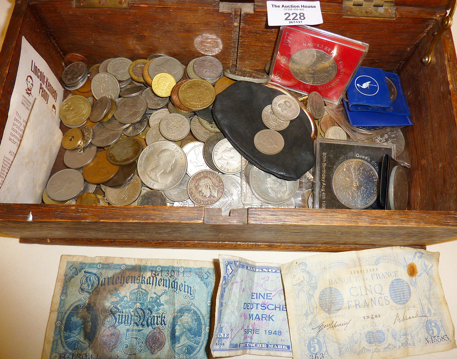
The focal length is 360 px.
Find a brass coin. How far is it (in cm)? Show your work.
Position in the image: (197, 94)
Edges: (177, 94), (215, 94)
Size in pixels = 215 - 177 = 38 px
Physical size ≈ 3.0 cm
Distance from the camera = focal length × physical size / size in pixels = 360 × 3.0 / 38 = 28.4 cm
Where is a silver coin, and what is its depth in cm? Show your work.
Position in the image: (162, 165)
Edges: (144, 184), (180, 147)
Size in pixels = √((180 - 144)² + (184 - 147)²) = 52 px
Physical size ≈ 4.0 cm
Distance from the camera = focal length × physical size / size in pixels = 360 × 4.0 / 52 = 27.7 cm
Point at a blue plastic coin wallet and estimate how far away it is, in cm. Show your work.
Position in the image: (369, 88)
Edges: (348, 86), (388, 90)
Size in pixels = √((388 - 348)² + (90 - 86)²) = 40 px
Physical size ≈ 3.2 cm
Distance from the camera = focal length × physical size / size in pixels = 360 × 3.2 / 40 = 28.8 cm
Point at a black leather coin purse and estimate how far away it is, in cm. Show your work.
Position in the image: (249, 123)
Edges: (221, 93), (308, 169)
Size in pixels = √((308 - 221)² + (169 - 93)²) = 116 px
Physical size ≈ 9.0 cm
Distance from the camera = focal length × physical size / size in pixels = 360 × 9.0 / 116 = 27.9 cm
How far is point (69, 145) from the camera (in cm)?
28.9
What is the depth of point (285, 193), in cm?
27.9
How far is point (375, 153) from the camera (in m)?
0.28
